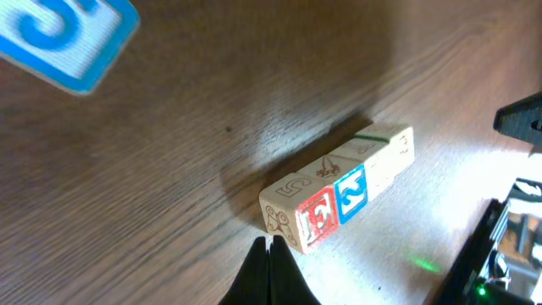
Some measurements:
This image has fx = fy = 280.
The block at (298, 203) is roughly 1.7 inches across.
